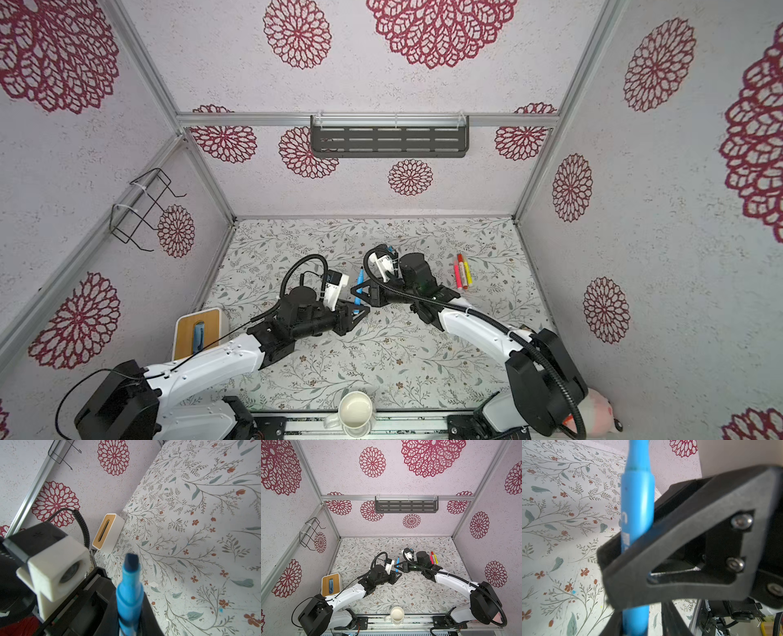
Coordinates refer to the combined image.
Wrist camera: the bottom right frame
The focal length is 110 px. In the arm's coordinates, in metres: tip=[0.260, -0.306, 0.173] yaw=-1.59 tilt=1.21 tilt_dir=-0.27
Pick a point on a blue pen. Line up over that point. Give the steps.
Blue pen: pixel (637, 499)
Spot straight below the gripper: (595, 617)
Error right in the picture ≈ -0.046 m, after correcting for the viewing angle (in raw pixels, the point is right of the landing spot)
Error up in the picture ≈ 0.020 m
Picture right, in the arm's axes = (cos(yaw), sin(yaw)) = (cos(-1.59), sin(-1.59)) = (-0.019, -1.000)
Picture up, in the arm's axes = (-sin(yaw), cos(yaw)) = (1.000, -0.019)
Move = error right × picture right + error up × picture up = -0.046 × (-0.019, -1.000) + 0.020 × (1.000, -0.019) = (0.021, 0.046) m
Goal = tip + move = (0.260, -0.306) + (0.021, 0.046) = (0.281, -0.260) m
Distance to move = √(0.021² + 0.046²) = 0.051 m
Lined up to begin with (within 0.02 m)? 0.051 ≥ 0.02, so no
